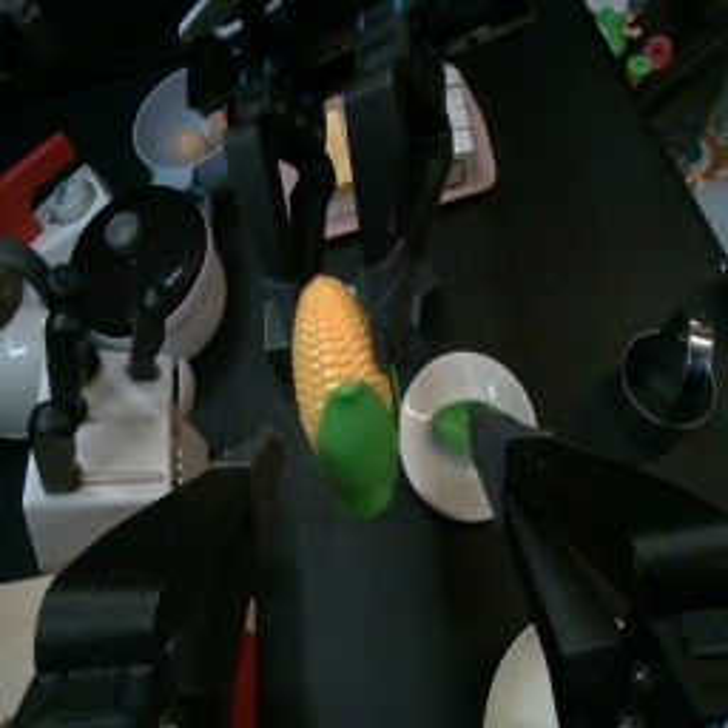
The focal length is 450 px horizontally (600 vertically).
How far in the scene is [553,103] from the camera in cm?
45.1

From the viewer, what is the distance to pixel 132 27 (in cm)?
57.6

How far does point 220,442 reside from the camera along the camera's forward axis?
1.154ft

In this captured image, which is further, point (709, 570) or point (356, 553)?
point (356, 553)

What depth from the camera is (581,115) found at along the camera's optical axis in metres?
0.44

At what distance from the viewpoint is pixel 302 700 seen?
11.10 inches

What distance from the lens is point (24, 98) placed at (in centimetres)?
55.0

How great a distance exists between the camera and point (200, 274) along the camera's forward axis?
34.1cm

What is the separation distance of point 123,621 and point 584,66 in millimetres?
550

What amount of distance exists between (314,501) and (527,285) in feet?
0.72

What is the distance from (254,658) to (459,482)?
0.16m

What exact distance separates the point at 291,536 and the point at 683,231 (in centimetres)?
37.8

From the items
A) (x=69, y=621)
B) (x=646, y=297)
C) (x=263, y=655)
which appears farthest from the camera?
(x=646, y=297)

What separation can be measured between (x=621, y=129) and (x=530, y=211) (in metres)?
0.12

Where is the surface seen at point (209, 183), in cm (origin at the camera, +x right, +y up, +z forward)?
(-14.2, 12.6, 40.5)

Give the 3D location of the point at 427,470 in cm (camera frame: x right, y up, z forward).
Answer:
(4.5, -5.5, 32.0)

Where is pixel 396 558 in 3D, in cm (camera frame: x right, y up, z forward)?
(2.2, -9.9, 30.7)

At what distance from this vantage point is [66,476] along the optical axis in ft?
0.64

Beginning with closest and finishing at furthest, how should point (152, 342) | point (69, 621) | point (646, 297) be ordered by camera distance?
point (69, 621), point (152, 342), point (646, 297)

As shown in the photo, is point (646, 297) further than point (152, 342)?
Yes

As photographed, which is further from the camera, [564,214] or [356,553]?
[564,214]

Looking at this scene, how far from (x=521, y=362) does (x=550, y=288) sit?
61 mm

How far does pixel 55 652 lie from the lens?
0.223ft
